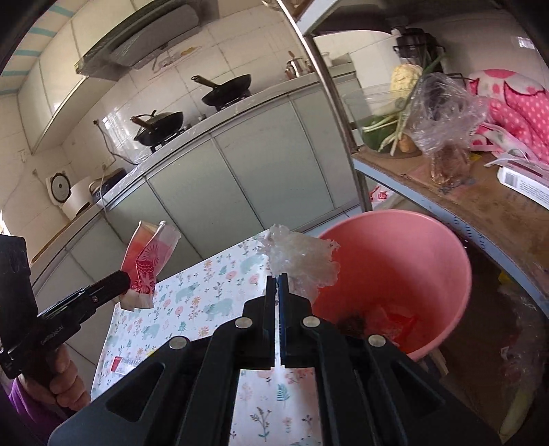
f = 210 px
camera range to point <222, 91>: 91 cm.
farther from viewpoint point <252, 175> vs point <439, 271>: Point <252, 175>.
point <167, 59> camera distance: 100 cm.
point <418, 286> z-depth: 30 cm.
